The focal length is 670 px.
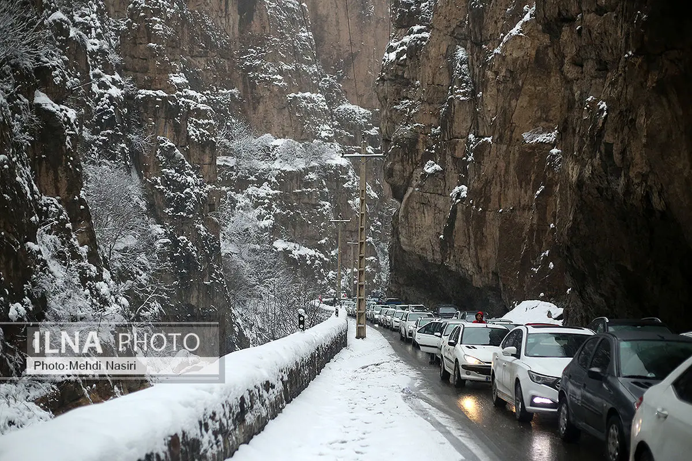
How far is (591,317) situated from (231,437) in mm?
20878

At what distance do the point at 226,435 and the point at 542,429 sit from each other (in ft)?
17.5

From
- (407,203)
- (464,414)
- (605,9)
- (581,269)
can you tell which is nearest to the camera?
(464,414)

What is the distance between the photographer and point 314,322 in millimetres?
34219

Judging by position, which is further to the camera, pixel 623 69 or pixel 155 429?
pixel 623 69

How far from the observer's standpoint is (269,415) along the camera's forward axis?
9094mm

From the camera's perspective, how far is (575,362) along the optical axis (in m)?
9.01

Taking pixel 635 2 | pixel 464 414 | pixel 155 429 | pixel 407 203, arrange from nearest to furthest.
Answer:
pixel 155 429 < pixel 464 414 < pixel 635 2 < pixel 407 203

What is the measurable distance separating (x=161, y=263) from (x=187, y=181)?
16106 millimetres

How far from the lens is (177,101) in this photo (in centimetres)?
7538

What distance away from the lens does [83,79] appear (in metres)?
52.6

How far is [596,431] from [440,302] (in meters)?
54.4

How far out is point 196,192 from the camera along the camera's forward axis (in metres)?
71.3

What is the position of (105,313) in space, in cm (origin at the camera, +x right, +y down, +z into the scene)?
(-835, 288, 2311)

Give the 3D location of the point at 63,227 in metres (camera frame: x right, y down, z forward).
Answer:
(-10.06, -0.11, 23.66)

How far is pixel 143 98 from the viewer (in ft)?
238

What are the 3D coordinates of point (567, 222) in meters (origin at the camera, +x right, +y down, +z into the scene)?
(8.26, -0.31, 24.83)

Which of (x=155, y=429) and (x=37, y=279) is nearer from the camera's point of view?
(x=155, y=429)

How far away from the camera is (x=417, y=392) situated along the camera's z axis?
45.9 ft

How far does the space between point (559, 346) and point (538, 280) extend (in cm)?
2531

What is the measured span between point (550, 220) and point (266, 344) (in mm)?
28493

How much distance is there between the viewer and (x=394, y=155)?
63.3 meters

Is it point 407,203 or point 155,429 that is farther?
point 407,203
